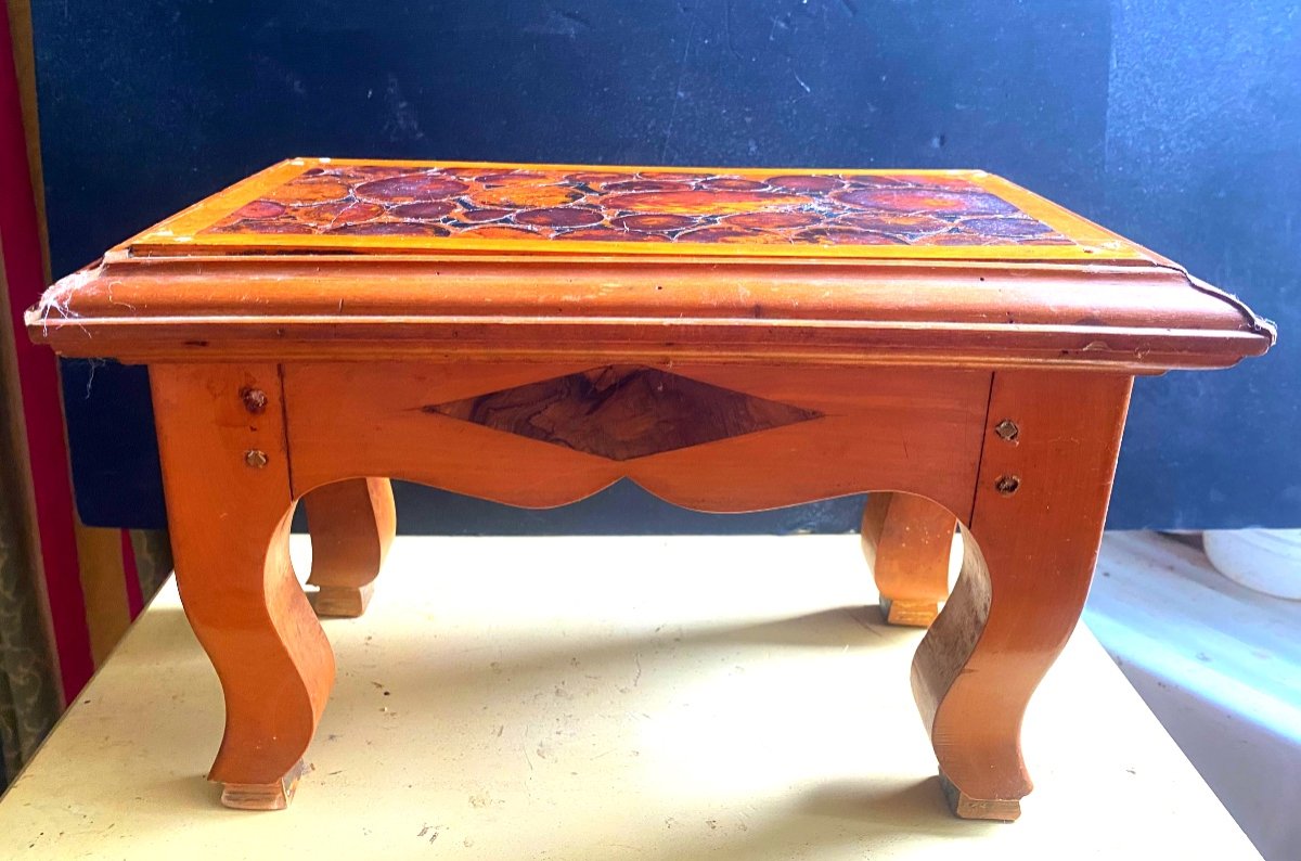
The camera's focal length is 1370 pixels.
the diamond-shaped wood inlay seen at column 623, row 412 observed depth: 474 millimetres
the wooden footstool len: 429 millimetres
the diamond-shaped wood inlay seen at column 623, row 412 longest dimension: 137 millimetres
